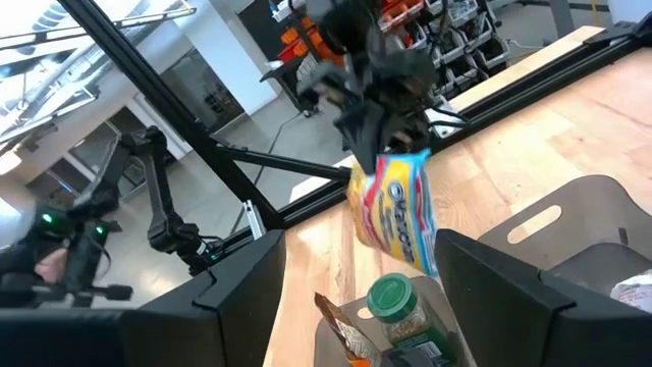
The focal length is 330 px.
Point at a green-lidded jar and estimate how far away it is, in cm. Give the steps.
Pixel: (413, 325)
Edge pixels: (389, 341), (431, 309)
Size in pixels = √((431 − 389)² + (341 − 309)²) = 53 px
True size ≈ 4.7 cm
Depth = focal length × true size ÷ size in pixels = 330 × 4.7 ÷ 53 = 29.3 cm
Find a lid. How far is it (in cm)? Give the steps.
Pixel: (390, 296)
Edge pixels: (370, 309), (412, 288)
Size in pixels = √((412 − 370)² + (309 − 288)²) = 47 px
True size ≈ 4.2 cm
Depth = focal length × true size ÷ size in pixels = 330 × 4.2 ÷ 47 = 29.5 cm
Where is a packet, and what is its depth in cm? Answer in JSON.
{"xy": [388, 195], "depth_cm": 33.0}
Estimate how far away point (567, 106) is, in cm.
51.3
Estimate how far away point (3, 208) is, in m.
4.514
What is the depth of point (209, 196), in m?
4.287
